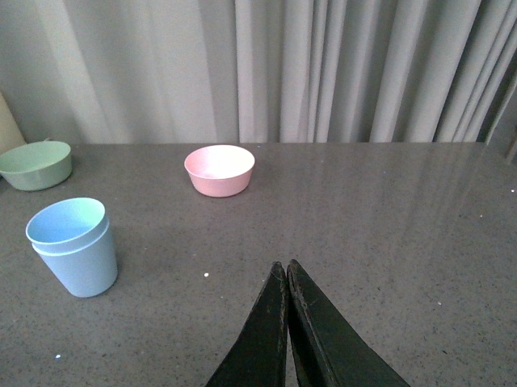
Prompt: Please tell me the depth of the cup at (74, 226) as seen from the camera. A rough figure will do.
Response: Around 37 cm.

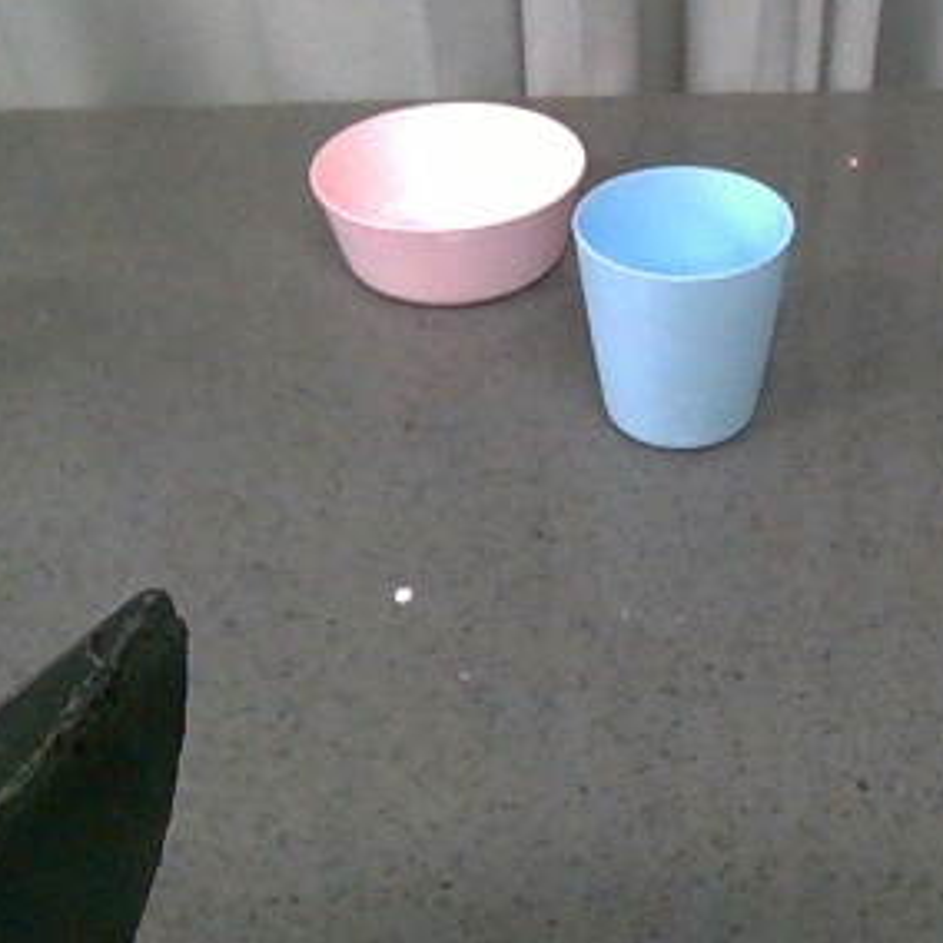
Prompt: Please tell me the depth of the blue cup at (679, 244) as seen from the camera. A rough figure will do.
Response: Around 50 cm.

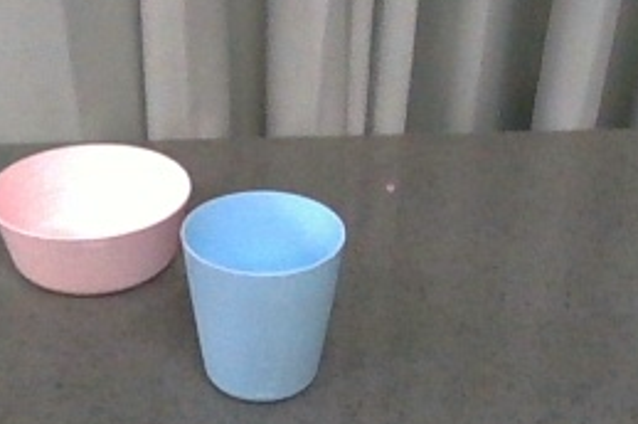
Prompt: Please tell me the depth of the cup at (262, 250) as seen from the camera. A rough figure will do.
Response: Around 50 cm.

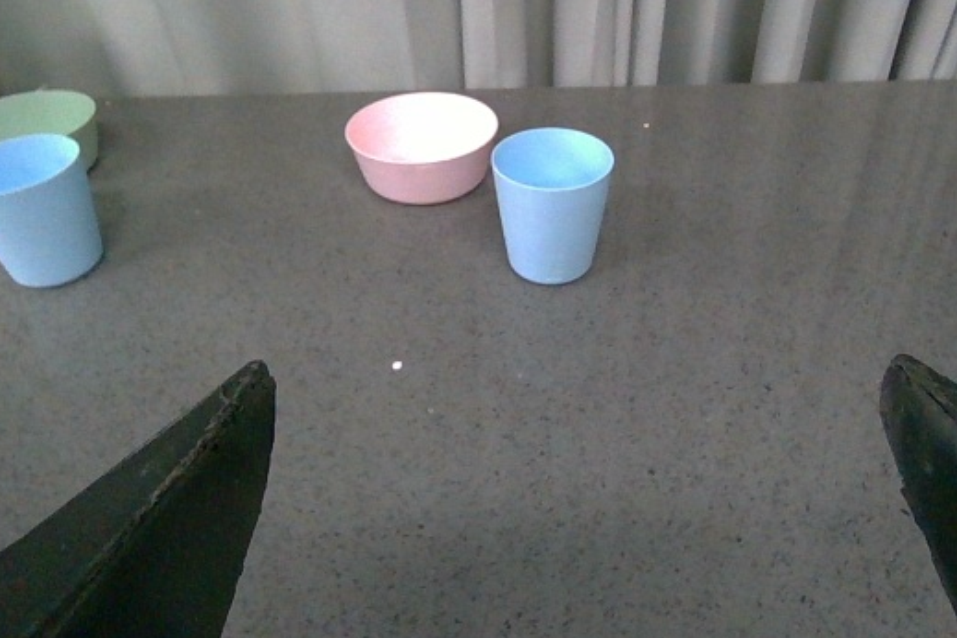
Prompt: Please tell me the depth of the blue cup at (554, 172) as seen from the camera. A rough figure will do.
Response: Around 50 cm.

